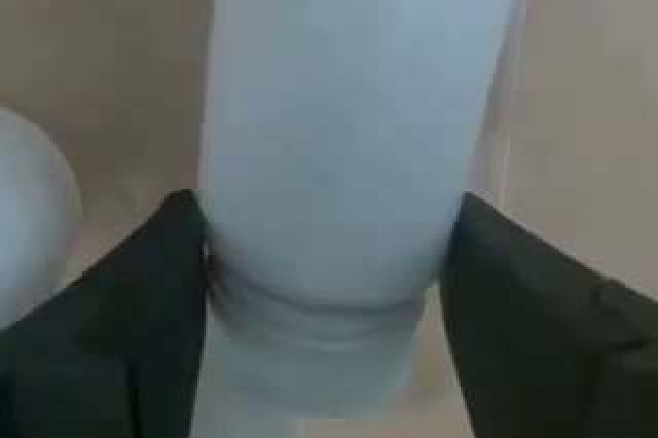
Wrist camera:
[request] Is the gripper horizontally offset to the right of the basket at (124, 9)? Yes or no?
[reply] Yes
[request] Is it at most 8.1 cm in a straight line from the gripper's fingertips to the bottle at (354, 114)? Yes or no?
[reply] Yes
[request] For the bottle at (354, 114) to reach the basket at (124, 9), which vertical direction in the image does it need to move?
[reply] up
